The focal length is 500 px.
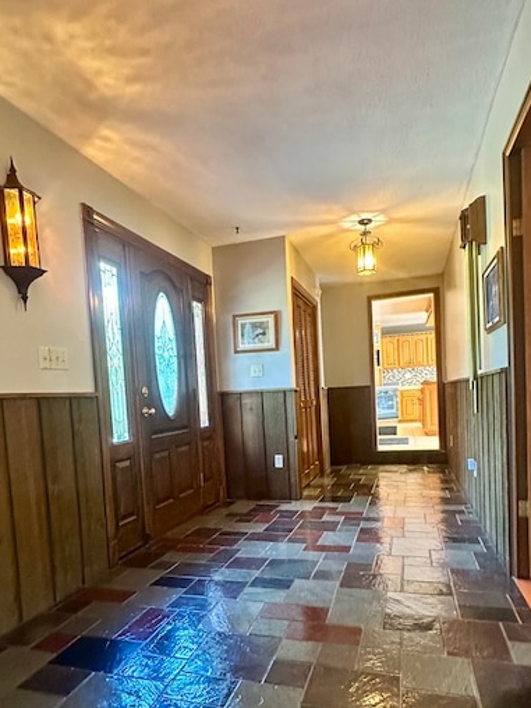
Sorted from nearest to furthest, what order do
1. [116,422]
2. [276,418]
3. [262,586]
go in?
[262,586] < [116,422] < [276,418]

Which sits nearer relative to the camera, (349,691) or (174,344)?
(349,691)

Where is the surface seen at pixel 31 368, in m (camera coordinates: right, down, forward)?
(-1.12, 0.09, 2.38)

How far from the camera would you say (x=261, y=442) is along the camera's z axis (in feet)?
15.0

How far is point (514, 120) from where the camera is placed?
7.56 ft

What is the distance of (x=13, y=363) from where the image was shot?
89.5 inches

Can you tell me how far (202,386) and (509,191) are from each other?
2743 mm

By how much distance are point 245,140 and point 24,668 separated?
2742mm

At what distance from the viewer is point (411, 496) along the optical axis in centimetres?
430

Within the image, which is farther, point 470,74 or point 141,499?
point 141,499

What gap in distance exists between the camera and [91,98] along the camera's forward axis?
247 centimetres

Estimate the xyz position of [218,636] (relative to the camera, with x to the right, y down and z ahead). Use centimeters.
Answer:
(-19, 114, 185)

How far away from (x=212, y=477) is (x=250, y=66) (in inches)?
123

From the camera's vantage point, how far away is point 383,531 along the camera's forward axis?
3.23 m

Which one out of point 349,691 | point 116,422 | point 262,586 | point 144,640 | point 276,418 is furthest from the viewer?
point 276,418

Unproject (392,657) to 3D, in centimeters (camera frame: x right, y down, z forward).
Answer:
(45, 109, 165)

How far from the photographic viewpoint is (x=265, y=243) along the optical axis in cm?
467

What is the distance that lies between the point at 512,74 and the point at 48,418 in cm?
259

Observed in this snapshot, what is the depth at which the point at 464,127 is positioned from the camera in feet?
9.72

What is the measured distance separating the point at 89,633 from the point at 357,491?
10.4 feet

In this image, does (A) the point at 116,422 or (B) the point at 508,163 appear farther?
(A) the point at 116,422

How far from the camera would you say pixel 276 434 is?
14.9ft

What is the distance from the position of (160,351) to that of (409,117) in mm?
2147
